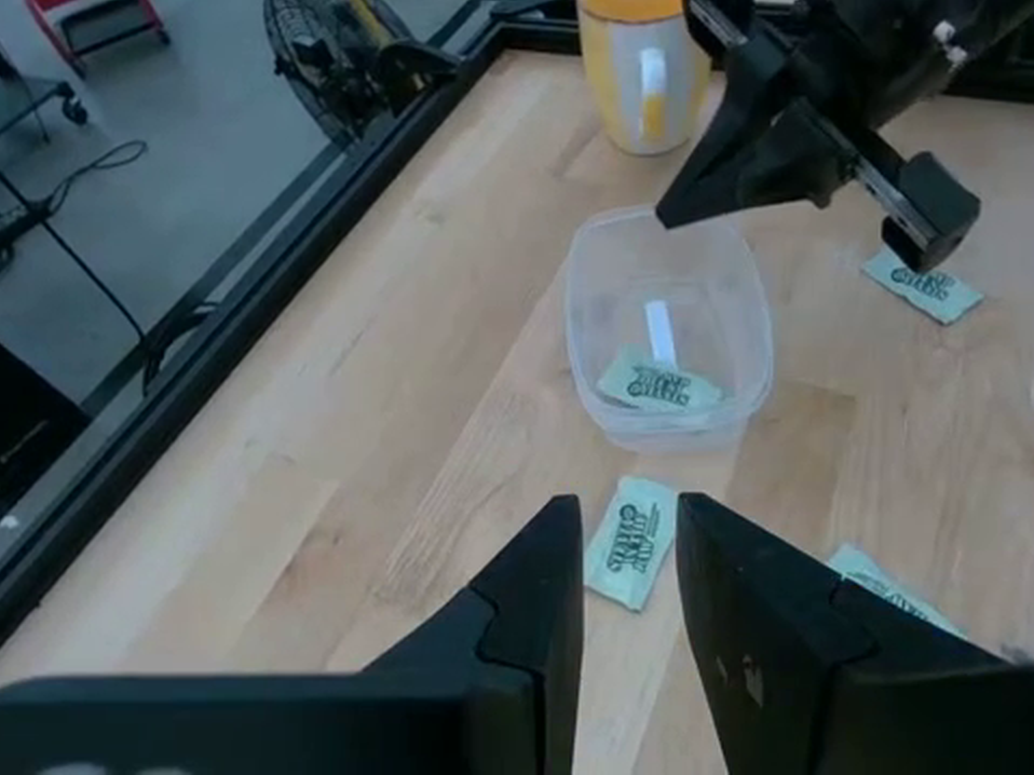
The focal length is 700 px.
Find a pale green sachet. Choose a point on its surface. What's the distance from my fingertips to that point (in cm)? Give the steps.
Where the fingertips would meet: at (623, 515), depth ≈ 11.0 cm
Pale green sachet: at (635, 534), depth ≈ 32.4 cm
Ahead = object depth - fingertip depth = 32.4 - 11.0 = 21.4 cm
Right of the fingertips ≈ 2.6 cm
Down from the fingertips ≈ 4.6 cm
Total distance = √(ahead² + right² + down²) = √(21.4² + 2.6² + 4.6²) = 22.0 cm
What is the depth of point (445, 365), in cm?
40.3
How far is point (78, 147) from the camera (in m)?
2.234
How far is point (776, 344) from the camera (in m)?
0.382
